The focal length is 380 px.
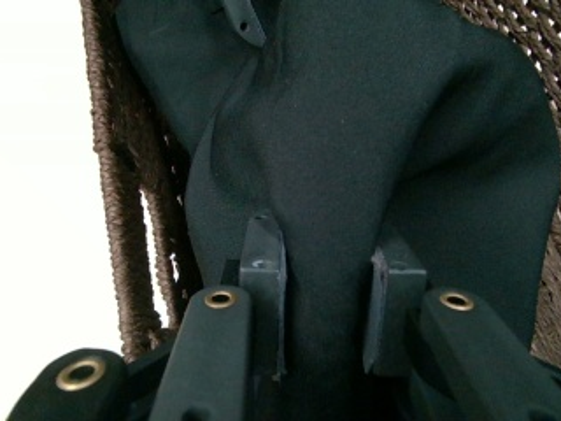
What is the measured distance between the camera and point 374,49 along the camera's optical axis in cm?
8.0

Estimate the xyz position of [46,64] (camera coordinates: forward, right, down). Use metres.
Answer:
(0.350, -0.218, -0.136)

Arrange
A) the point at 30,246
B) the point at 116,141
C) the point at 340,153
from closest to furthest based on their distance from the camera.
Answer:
1. the point at 340,153
2. the point at 116,141
3. the point at 30,246

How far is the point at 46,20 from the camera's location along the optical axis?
37.0 centimetres

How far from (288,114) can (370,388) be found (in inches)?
2.47

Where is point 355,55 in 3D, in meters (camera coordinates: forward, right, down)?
(0.080, 0.016, -0.033)

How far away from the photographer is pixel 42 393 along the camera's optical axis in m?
0.051

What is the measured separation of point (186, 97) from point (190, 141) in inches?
0.85

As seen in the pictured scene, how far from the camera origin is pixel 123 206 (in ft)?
0.542

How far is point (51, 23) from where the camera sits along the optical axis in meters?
0.368

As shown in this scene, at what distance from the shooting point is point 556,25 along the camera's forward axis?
0.221 metres

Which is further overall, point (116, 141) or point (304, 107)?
point (116, 141)

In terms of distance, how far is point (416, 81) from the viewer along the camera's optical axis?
0.080 m

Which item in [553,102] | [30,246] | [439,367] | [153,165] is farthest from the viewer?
[30,246]

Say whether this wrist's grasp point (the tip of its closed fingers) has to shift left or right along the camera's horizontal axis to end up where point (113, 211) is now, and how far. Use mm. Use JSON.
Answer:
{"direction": "left", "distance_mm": 79}

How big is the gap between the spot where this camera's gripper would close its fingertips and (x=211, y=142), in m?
0.062

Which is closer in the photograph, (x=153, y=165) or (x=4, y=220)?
(x=153, y=165)

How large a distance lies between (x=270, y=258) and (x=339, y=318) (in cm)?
2.0

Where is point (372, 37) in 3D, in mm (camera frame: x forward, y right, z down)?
(80, 19, -36)

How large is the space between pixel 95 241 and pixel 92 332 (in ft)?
0.219

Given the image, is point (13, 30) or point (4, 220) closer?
point (4, 220)

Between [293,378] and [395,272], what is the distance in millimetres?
33

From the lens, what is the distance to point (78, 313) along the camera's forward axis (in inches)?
10.53

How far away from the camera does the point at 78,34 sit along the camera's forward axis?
1.184ft

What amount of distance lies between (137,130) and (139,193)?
4.4cm

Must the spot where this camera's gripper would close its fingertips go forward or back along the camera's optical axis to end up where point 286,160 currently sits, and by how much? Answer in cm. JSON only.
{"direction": "back", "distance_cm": 3.0}

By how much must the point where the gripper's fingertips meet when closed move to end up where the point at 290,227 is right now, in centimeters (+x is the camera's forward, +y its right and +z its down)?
(-3.0, -0.6, -0.5)
